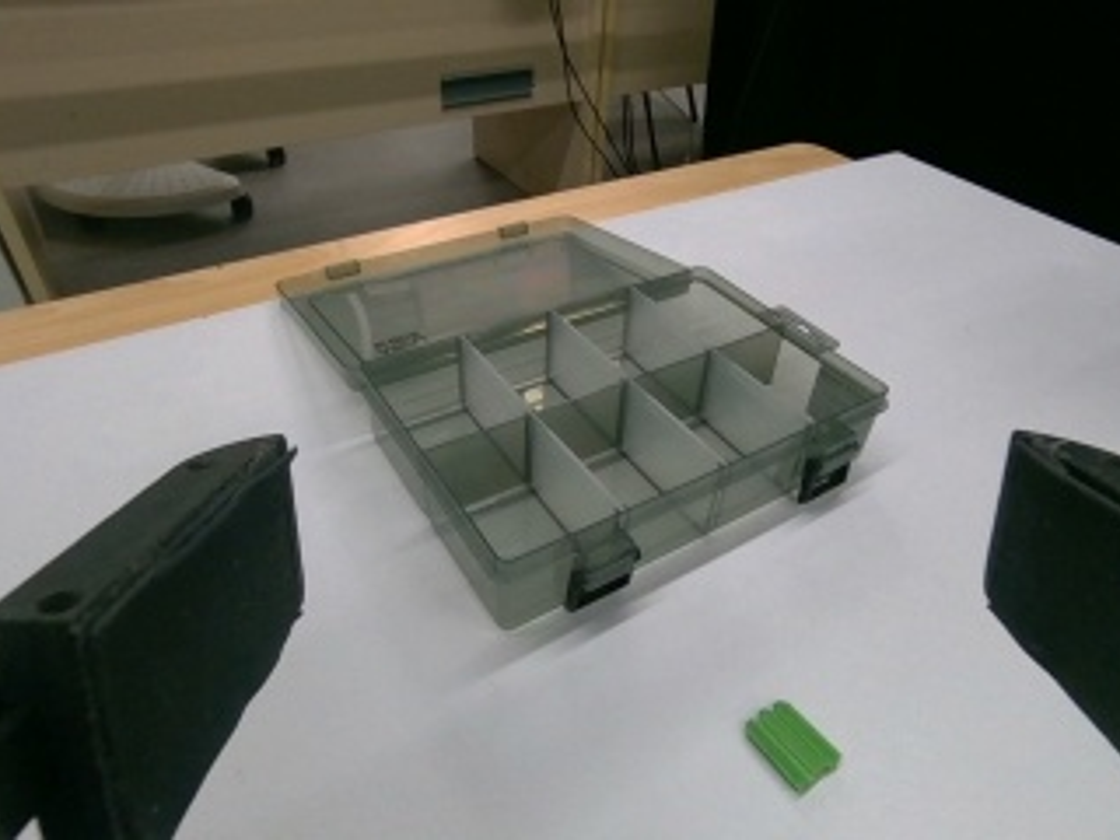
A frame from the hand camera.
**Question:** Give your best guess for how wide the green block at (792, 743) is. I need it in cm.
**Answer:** 1.9 centimetres

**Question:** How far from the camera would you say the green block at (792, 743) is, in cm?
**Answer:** 24.3 centimetres

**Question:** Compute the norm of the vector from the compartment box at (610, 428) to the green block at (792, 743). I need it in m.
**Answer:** 0.148 metres

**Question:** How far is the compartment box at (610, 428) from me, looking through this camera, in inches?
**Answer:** 13.3 inches

